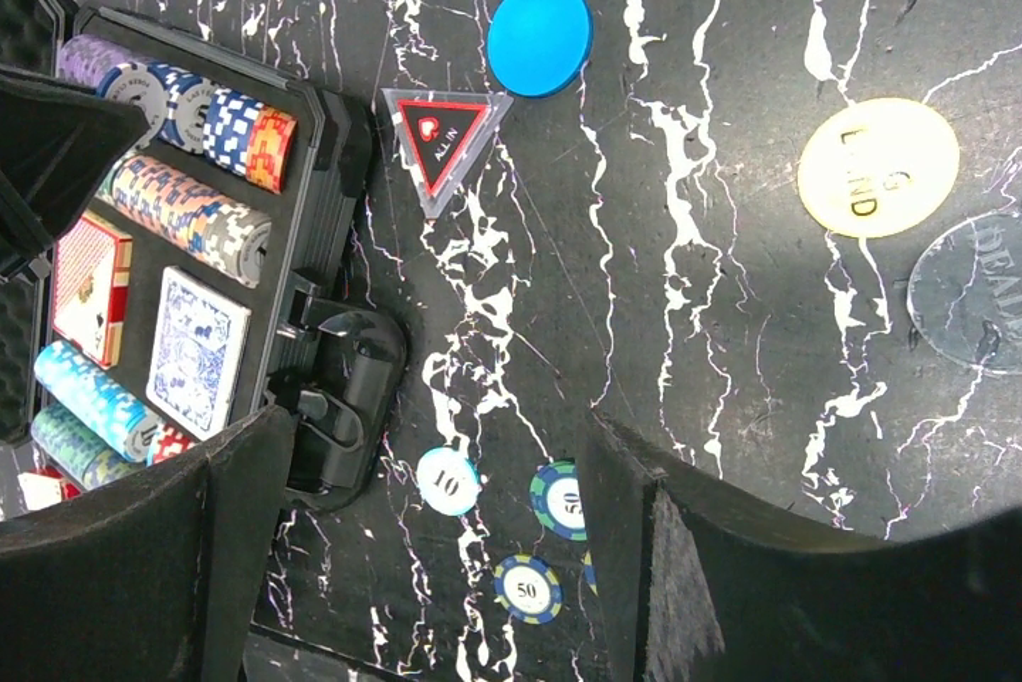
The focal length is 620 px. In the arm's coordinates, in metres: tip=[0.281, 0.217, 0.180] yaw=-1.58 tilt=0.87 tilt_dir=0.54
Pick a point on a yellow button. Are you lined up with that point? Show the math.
Yellow button: pixel (879, 162)
Going straight down, the gripper lands at: (625, 335)
Error right in the image: about 0.094 m
Error up in the image: about 0.072 m
Image right, in the arm's axes = (cos(yaw), sin(yaw)) = (cos(-1.58), sin(-1.58)) = (-0.009, -1.000)
Image up, in the arm's axes = (-sin(yaw), cos(yaw)) = (1.000, -0.009)
Move = error right * image right + error up * image up = 0.094 * (-0.009, -1.000) + 0.072 * (1.000, -0.009) = (0.071, -0.095) m
Goal = tip + move = (0.281, 0.217) + (0.071, -0.095) = (0.352, 0.122) m
Length of the move = sqrt(0.071^2 + (-0.095)^2) = 0.119 m
Lined up (within 0.02 m)? 0.119 >= 0.02, so no
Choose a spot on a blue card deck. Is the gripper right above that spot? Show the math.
Blue card deck: pixel (202, 318)
Going straight down, the gripper lands at: (625, 335)
Error right in the image: about -0.220 m
Error up in the image: about 0.002 m
Image right, in the arm's axes = (cos(yaw), sin(yaw)) = (cos(-1.58), sin(-1.58)) = (-0.009, -1.000)
Image up, in the arm's axes = (-sin(yaw), cos(yaw)) = (1.000, -0.009)
Move = error right * image right + error up * image up = -0.220 * (-0.009, -1.000) + 0.002 * (1.000, -0.009) = (0.004, 0.220) m
Goal = tip + move = (0.281, 0.217) + (0.004, 0.220) = (0.285, 0.437) m
Length of the move = sqrt(0.004^2 + 0.220^2) = 0.220 m
Lined up (within 0.02 m)? 0.220 >= 0.02, so no
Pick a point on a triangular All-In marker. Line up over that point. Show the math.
Triangular All-In marker: pixel (444, 121)
Going straight down, the gripper lands at: (625, 335)
Error right in the image: about -0.090 m
Error up in the image: about 0.103 m
Image right, in the arm's axes = (cos(yaw), sin(yaw)) = (cos(-1.58), sin(-1.58)) = (-0.009, -1.000)
Image up, in the arm's axes = (-sin(yaw), cos(yaw)) = (1.000, -0.009)
Move = error right * image right + error up * image up = -0.090 * (-0.009, -1.000) + 0.103 * (1.000, -0.009) = (0.104, 0.089) m
Goal = tip + move = (0.281, 0.217) + (0.104, 0.089) = (0.385, 0.306) m
Length of the move = sqrt(0.104^2 + 0.089^2) = 0.137 m
Lined up to begin with (within 0.02 m)? 0.137 >= 0.02, so no
